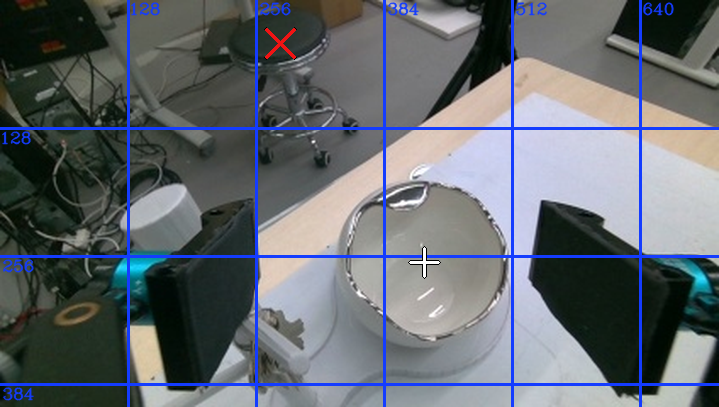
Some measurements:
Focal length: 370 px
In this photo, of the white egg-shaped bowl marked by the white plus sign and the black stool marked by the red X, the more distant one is the black stool.
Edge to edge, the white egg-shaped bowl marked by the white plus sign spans 12.9 cm.
